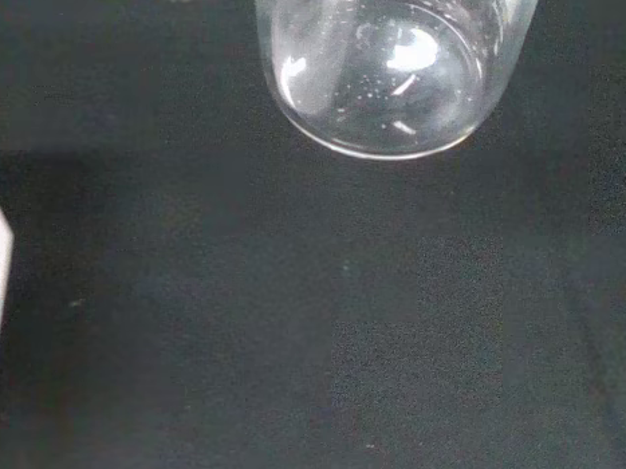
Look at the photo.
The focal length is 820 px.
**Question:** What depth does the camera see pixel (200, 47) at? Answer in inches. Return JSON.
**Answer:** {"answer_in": 16}

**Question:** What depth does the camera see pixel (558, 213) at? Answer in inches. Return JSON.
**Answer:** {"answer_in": 14}

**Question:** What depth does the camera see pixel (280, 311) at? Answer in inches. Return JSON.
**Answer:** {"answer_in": 12}

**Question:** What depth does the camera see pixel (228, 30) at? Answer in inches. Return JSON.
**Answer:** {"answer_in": 17}

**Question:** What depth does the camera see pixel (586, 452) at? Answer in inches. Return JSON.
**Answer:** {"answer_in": 11}

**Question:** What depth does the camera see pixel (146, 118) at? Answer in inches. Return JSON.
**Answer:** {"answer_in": 15}

